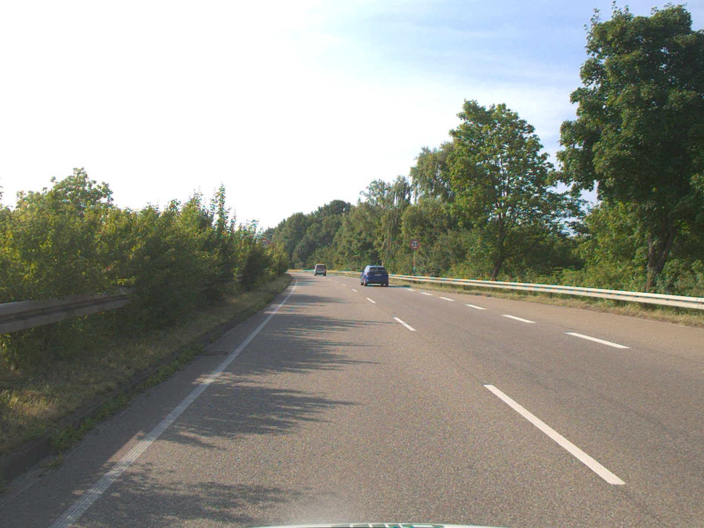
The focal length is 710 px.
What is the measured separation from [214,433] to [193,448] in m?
0.56

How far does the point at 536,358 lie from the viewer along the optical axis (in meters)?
12.2

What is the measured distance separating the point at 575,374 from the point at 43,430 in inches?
292

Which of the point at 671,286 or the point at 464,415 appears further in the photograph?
the point at 671,286

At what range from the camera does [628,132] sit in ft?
77.8

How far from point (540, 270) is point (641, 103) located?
14.3 metres

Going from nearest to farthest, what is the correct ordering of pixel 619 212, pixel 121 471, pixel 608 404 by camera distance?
pixel 121 471, pixel 608 404, pixel 619 212

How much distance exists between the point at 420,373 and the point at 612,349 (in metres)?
5.15

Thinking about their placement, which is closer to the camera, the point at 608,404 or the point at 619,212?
the point at 608,404

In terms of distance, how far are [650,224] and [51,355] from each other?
2271 centimetres

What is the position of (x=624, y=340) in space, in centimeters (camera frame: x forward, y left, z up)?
(1520, -581, -156)

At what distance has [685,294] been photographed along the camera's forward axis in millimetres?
24114

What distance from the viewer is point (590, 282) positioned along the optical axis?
103 feet

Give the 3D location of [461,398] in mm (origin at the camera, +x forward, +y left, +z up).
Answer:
(8351, -1286, -1502)

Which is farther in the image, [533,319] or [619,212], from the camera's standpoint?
[619,212]

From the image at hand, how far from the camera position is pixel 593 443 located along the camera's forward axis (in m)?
6.21

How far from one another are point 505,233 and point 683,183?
15009 mm

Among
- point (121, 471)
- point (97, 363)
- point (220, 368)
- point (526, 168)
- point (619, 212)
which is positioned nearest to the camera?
point (121, 471)

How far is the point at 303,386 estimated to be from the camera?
908cm

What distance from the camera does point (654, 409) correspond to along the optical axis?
7.84 meters

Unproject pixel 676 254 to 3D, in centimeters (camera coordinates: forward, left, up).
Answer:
(2664, -1213, 35)

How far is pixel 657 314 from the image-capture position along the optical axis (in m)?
21.8

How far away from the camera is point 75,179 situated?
6817 centimetres
